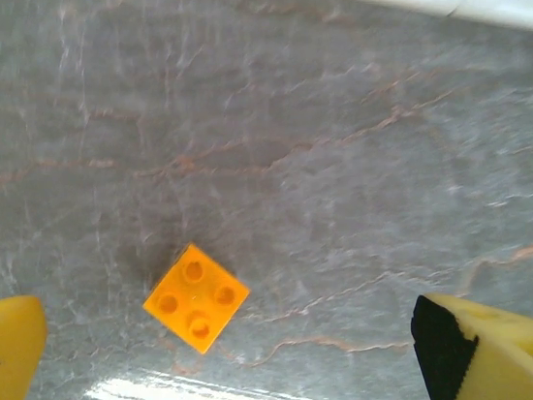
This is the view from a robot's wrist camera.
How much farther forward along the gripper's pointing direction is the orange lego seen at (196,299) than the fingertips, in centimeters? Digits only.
4.7

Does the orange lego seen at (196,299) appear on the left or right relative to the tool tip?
left

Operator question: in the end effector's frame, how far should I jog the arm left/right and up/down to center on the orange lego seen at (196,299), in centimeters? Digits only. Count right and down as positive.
(-1.1, 4.1)

